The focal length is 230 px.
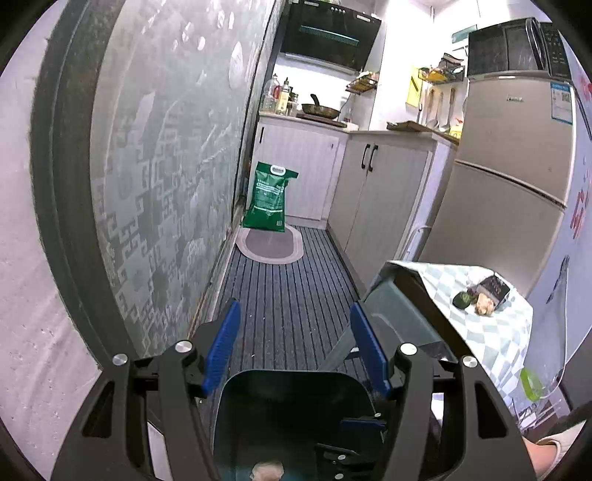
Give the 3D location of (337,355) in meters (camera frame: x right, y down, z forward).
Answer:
(0.089, 0.221, 0.413)

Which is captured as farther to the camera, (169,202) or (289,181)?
(289,181)

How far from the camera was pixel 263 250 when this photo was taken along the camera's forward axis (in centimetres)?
120.4

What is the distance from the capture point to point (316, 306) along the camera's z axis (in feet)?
2.906

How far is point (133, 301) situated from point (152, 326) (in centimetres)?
7.4

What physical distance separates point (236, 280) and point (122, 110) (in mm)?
851

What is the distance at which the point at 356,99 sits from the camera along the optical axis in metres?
1.547

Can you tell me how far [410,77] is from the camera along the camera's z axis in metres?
1.124

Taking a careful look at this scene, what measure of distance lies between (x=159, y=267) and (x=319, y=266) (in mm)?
938

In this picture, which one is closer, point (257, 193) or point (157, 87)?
point (157, 87)

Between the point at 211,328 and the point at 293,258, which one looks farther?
the point at 293,258

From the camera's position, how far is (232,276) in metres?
0.944

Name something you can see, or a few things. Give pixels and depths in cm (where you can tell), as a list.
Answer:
- green bag [268,197]: 137.4 cm
- checked cloth [492,344]
- paper wad [268,471]
- oval mat [269,245]: 126.6 cm
- grey-green plastic stool [400,315]: 29.1 cm
- frosted glass door [166,184]

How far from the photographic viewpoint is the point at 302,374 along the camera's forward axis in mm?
311

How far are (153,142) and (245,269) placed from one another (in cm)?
84.1

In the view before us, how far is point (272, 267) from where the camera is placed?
1.077 m

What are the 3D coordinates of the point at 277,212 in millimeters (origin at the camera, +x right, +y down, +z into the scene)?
(-101, -199, 1403)

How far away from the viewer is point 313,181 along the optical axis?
146.3cm
